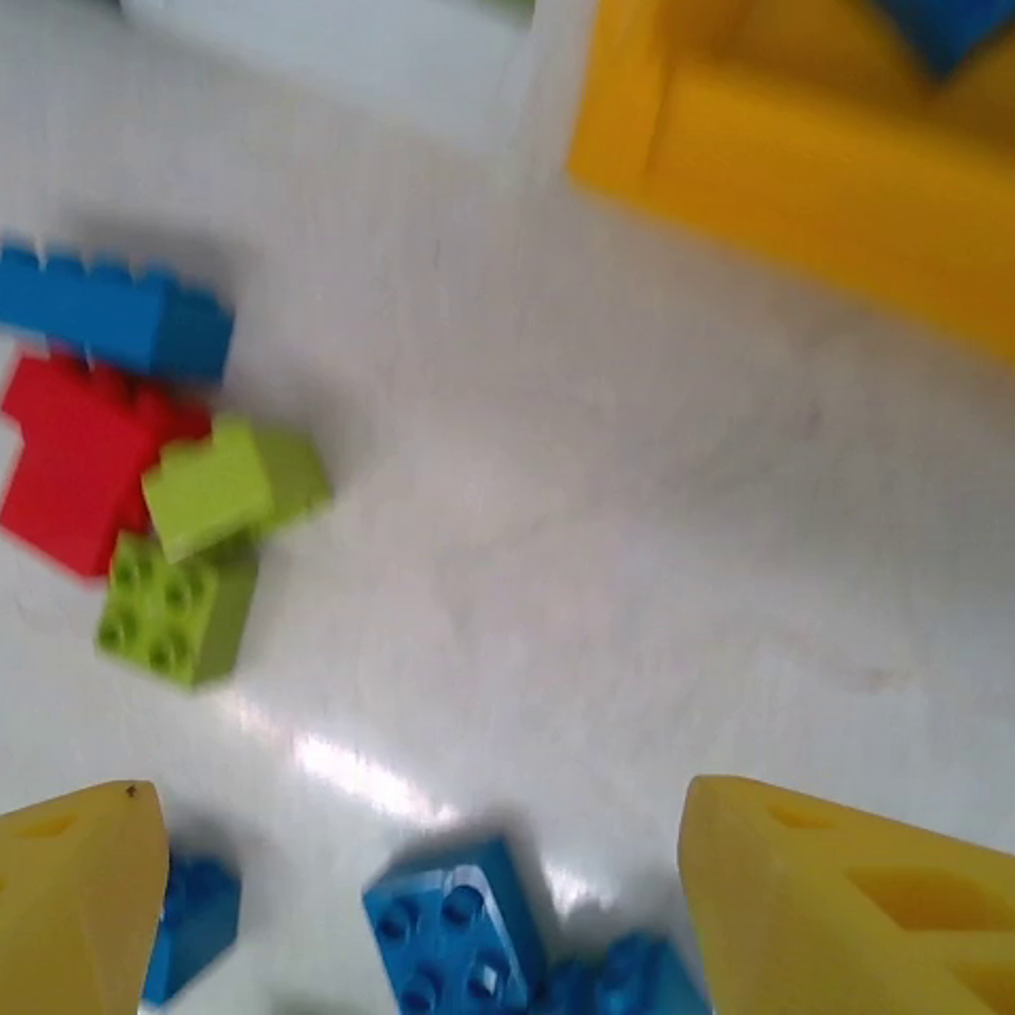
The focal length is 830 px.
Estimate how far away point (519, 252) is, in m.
0.20
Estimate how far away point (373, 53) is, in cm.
17.2
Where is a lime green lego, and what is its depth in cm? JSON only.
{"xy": [174, 618], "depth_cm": 20.7}
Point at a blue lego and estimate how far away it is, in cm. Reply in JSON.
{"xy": [151, 326], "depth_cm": 19.6}
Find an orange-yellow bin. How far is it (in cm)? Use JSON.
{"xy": [777, 125], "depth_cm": 13.7}
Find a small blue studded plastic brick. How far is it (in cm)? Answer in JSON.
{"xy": [455, 935], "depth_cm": 18.1}
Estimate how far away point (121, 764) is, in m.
0.24
